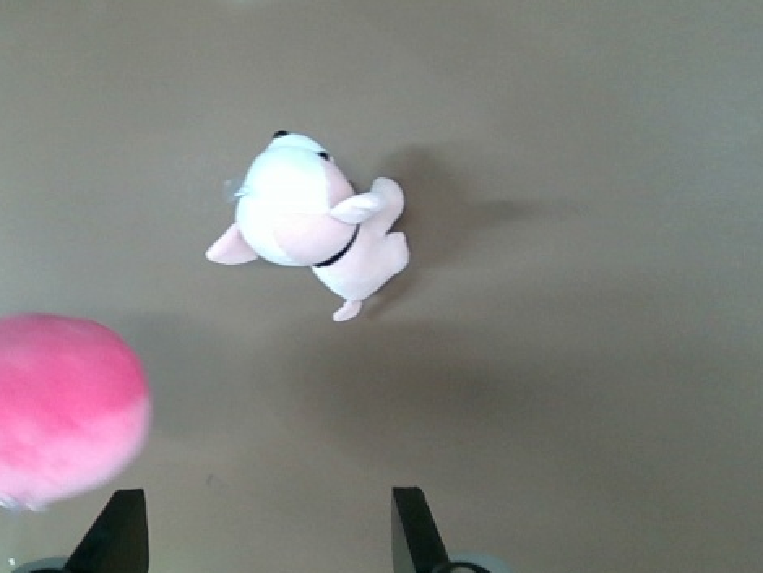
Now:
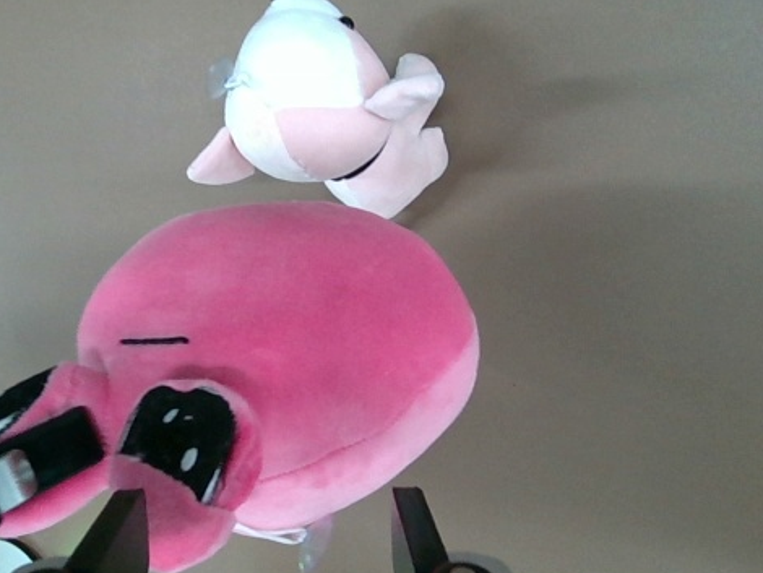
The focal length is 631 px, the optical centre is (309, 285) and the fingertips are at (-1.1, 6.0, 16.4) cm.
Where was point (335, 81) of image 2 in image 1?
[310, 196]
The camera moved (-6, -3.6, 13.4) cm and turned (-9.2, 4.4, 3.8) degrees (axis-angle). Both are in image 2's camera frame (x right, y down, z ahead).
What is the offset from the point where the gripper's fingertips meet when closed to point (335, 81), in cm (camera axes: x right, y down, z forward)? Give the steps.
Same point in image 1: (310, 196)
Lens distortion: small
With the camera's turn undone = (310, 196) rotated by (9.2, -4.4, -3.8) degrees = (251, 91)
Parallax in x = 251 - 335 = -84 px
Pixels from centre = 251 - 309 = -58 px
Depth = (focal length × move right - pixels from centre × move ahead) / parallax = (631 × (-6) - (-58) × 13.4) / (-84) = (-3786 - (-777.2)) / (-84) = -3008.8 / (-84) = 35.8 cm
Right of the camera = (x - centre x) × depth / focal length = (335 - 309) × 35.8 / 631 = 1.5 cm
Down from the camera = (y - centre y) × depth / focal length = (81 - 285) × 35.8 / 631 = -11.6 cm
From the fingertips = (right, down, depth) - fingertips = (1.5, -11.6, 35.8) - (-1.1, 6.0, 16.4) = (2.6, -17.6, 19.4) cm
Would the fingertips close on that exact spot? no
